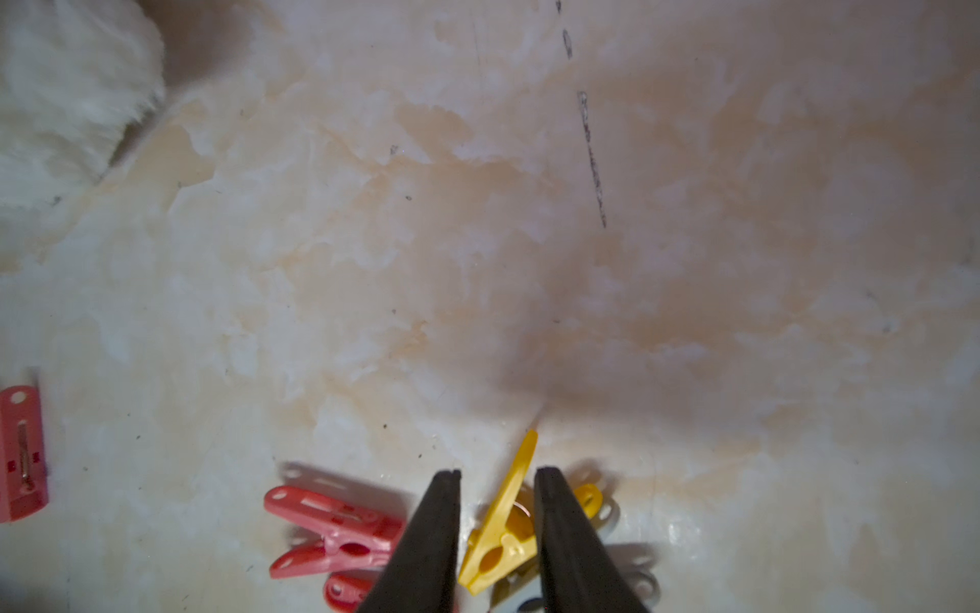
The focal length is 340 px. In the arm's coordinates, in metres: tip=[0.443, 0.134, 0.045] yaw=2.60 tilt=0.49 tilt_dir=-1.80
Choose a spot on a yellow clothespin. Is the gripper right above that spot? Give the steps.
Yellow clothespin: pixel (504, 529)
Where the gripper would land: (518, 460)
Error right in the picture: about -0.003 m
Error up in the picture: about -0.022 m
Picture right, in the arm's axes = (cos(yaw), sin(yaw)) = (cos(2.60), sin(2.60)) = (-0.857, 0.516)
Picture up, in the arm's axes = (-sin(yaw), cos(yaw)) = (-0.516, -0.857)
Move = error right * picture right + error up * picture up = -0.003 * (-0.857, 0.516) + (-0.022) * (-0.516, -0.857) = (0.014, 0.017) m
Goal = tip + move = (0.443, 0.134) + (0.014, 0.017) = (0.457, 0.151) m
Distance to move = sqrt(0.014^2 + 0.017^2) = 0.022 m
Lined up (within 0.02 m)? 0.022 >= 0.02, so no
